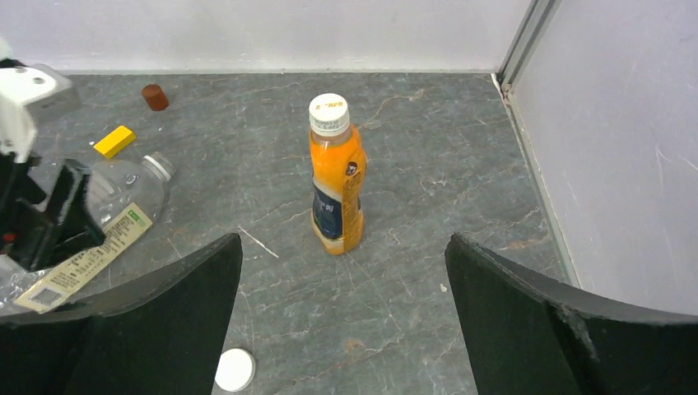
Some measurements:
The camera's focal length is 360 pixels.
**Looking from the camera, on which side of the orange bottle at column 336, row 189 would you fail to find the small dark brown cylinder at column 154, row 97, left or right?**
right

**If the camera pans steadily, which direction, right or left, keeps the yellow block at column 114, row 141 in view the longest?**
left

**Suppose the yellow block at column 114, row 141 and the loose white cap at column 235, row 369 trade spots. Would the yellow block at column 114, row 141 then be the one farther right in the image?**
yes

**The loose white cap at column 235, row 369 lands on which side, right or left, if the image is flipped top-to-bottom?**
left

**Which way in the image should the small dark brown cylinder at column 154, row 97 be dragged so it ends up nearer the orange bottle at column 336, row 189, left or right?**
right

